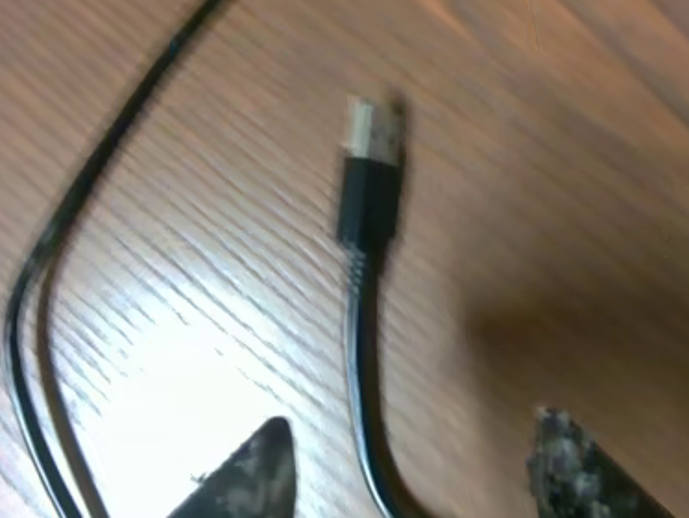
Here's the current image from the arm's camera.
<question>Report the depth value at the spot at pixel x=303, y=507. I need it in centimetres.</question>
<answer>15.1</answer>
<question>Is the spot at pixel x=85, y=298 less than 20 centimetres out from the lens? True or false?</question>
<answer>true</answer>
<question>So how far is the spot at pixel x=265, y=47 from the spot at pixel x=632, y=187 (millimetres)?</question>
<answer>98</answer>
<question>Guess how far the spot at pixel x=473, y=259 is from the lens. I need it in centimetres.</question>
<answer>14.4</answer>
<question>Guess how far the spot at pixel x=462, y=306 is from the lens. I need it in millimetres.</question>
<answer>145</answer>
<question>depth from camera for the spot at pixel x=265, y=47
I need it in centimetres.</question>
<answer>15.5</answer>
